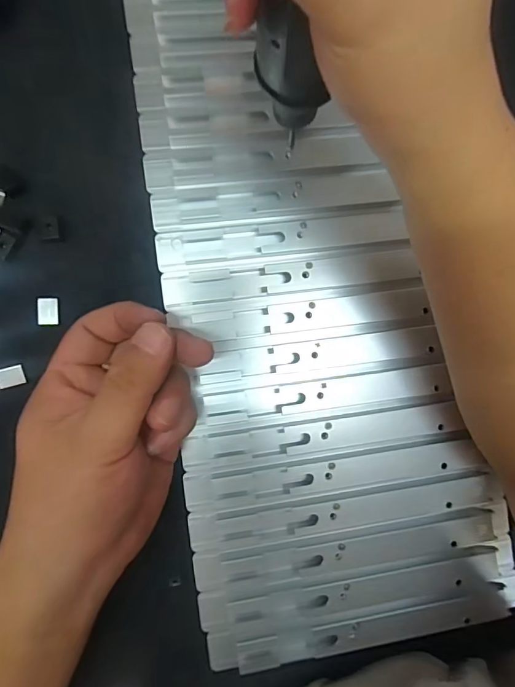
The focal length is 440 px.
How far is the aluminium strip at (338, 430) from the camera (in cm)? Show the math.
Edges: (183, 449), (461, 423)
Actual size ≈ 17.8 cm
Size in the image = √((461 - 183)² + (449 - 423)²) = 279 px
Distance = focal length · actual size / size in the image = 440 · 17.8 / 279 = 28.1 cm
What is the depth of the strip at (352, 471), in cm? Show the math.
Edges: (185, 492), (481, 459)
Actual size ≈ 19.5 cm
Size in the image = √((481 - 185)² + (492 - 459)²) = 298 px
Distance = focal length · actual size / size in the image = 440 · 19.5 / 298 = 28.8 cm
